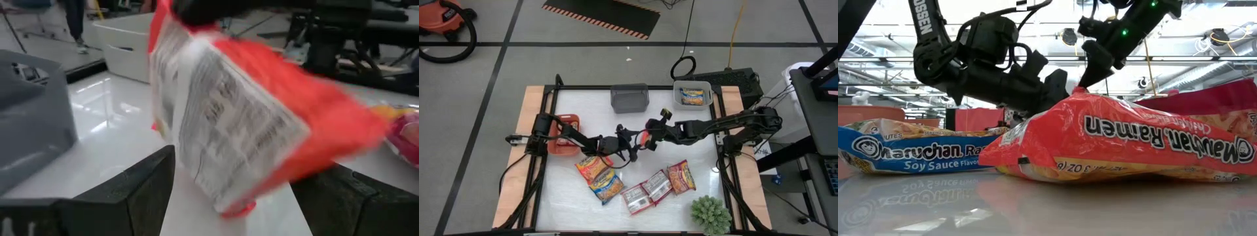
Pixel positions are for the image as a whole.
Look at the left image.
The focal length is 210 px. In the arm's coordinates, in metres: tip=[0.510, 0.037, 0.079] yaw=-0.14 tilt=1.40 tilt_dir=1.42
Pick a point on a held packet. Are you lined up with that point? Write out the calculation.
Held packet: pixel (242, 118)
Where the gripper would land if it went straight down: (230, 157)
Offset right in the picture ~ 0.000 m
Offset up in the picture ~ -0.013 m (measured in the arm's xy plane; from this camera angle, the point appears above the landing spot)
Picture right, in the arm's axes = (cos(yaw), sin(yaw)) = (cos(-0.14), sin(-0.14)) = (0.990, -0.140)
Picture up, in the arm's axes = (-sin(yaw), cos(yaw)) = (0.140, 0.990)
Move = offset right * picture right + offset up * picture up = 0.000 * (0.990, -0.140) + (-0.013) * (0.140, 0.990) = (-0.002, -0.013) m
New position = tip + move = (0.510, 0.037) + (-0.002, -0.013) = (0.508, 0.024) m
Length of the move = sqrt((-0.002)**2 + (-0.013)**2) = 0.013 m
Lined up (within 0.02 m)? 0.013 < 0.02, so yes
